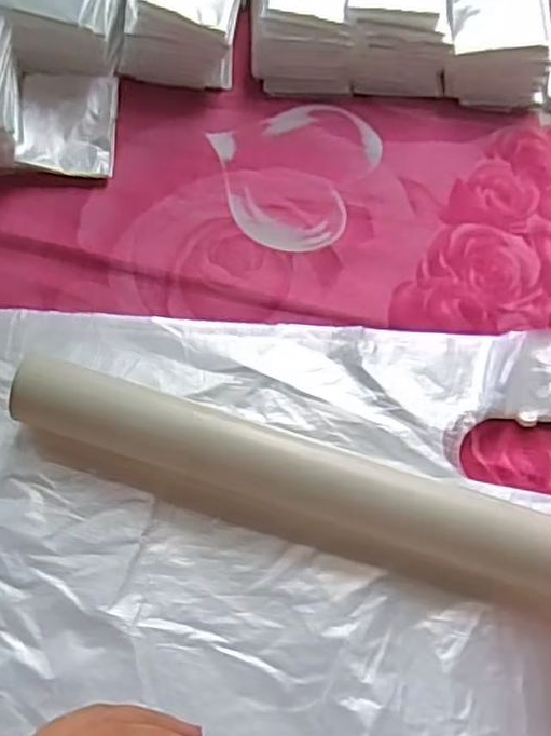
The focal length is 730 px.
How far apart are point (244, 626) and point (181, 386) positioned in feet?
0.456

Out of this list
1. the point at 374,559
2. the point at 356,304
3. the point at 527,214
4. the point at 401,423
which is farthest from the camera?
the point at 527,214

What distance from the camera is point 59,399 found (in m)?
0.371

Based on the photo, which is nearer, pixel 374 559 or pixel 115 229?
pixel 374 559

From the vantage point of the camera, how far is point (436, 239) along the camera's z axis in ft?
1.626

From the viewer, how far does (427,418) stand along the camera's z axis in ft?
1.391

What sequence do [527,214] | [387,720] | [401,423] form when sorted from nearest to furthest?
[387,720]
[401,423]
[527,214]

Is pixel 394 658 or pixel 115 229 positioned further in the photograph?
pixel 115 229

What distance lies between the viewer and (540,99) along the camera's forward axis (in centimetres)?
56.4

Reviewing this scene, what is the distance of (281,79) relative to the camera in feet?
1.792

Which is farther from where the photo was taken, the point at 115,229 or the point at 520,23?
the point at 520,23

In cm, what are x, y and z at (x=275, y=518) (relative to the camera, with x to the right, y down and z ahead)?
(0.0, 8.1, 38.4)

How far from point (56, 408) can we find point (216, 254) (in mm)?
159

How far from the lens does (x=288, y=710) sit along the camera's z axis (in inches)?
13.49

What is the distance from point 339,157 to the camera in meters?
0.521

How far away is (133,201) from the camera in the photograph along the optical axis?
48.6 cm

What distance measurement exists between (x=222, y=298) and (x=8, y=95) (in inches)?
7.36

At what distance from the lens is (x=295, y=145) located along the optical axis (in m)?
0.524

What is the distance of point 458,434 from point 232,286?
0.540ft

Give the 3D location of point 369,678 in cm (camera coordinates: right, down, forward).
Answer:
(4.7, 15.5, 35.2)

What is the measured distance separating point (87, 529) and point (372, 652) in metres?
0.160

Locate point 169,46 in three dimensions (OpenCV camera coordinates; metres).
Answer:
(-0.072, -0.214, 0.512)

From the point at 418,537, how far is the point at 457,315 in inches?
6.14
